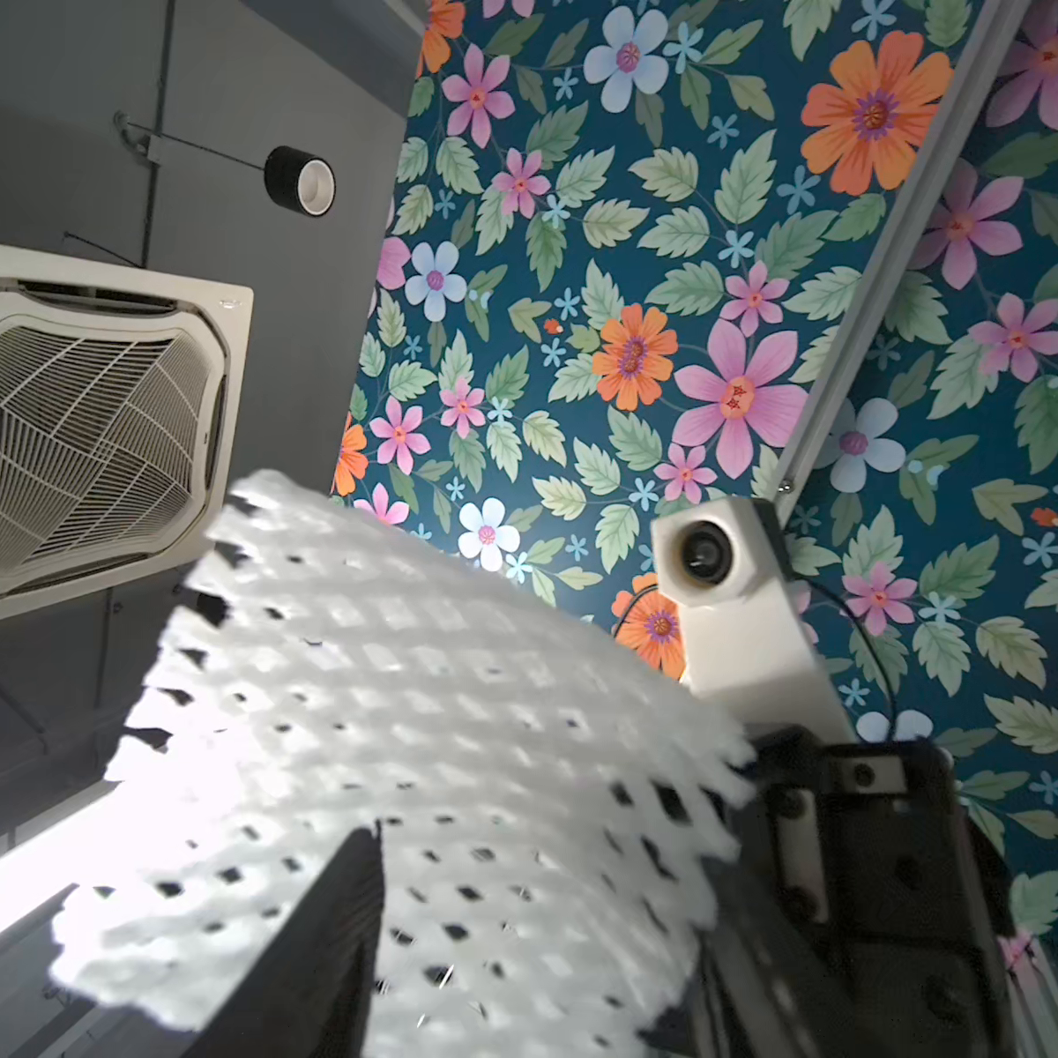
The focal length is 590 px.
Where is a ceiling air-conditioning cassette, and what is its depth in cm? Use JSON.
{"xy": [44, 372], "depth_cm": 135.0}
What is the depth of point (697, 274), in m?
0.60
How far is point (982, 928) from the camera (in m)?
0.15
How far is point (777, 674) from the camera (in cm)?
20.7
